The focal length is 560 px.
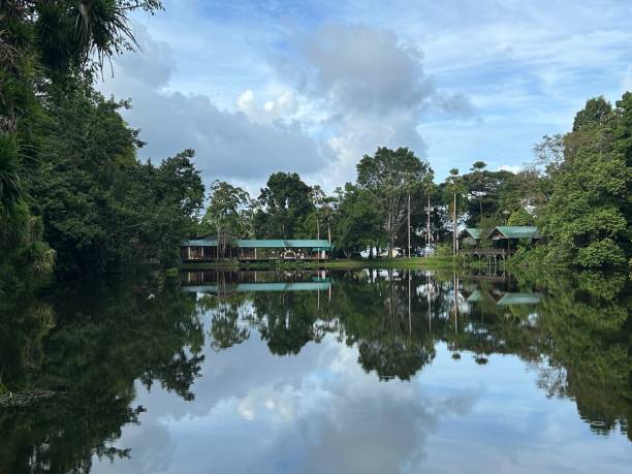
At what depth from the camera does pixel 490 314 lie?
18359 millimetres

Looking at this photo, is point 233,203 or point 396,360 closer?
point 396,360

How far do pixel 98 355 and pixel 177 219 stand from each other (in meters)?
33.2

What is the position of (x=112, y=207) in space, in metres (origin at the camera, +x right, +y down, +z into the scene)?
(-12.65, -1.86, 34.50)

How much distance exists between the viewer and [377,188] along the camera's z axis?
69.2 m

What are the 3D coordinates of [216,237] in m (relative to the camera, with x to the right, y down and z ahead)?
(-11.86, 0.00, 66.19)

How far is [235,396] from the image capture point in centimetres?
903

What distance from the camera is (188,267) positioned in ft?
195

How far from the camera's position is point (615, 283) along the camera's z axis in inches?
1079

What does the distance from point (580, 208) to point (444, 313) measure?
948 inches

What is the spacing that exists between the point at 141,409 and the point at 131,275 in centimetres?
3463

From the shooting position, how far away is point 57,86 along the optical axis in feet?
34.8

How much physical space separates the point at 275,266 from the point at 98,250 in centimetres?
2857

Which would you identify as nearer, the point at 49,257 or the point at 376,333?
the point at 376,333

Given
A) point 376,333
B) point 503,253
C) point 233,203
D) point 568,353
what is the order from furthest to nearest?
point 233,203 → point 503,253 → point 376,333 → point 568,353

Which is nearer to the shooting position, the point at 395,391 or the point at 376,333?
the point at 395,391

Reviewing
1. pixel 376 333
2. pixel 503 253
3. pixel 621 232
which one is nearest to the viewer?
pixel 376 333

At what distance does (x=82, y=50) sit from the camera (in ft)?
27.7

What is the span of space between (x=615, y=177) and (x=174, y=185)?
121ft

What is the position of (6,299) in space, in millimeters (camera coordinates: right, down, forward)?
(-11167, 2274, 20078)

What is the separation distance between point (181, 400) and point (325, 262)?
187 ft

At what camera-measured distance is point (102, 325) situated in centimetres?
1518

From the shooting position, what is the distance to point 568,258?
40.8 meters
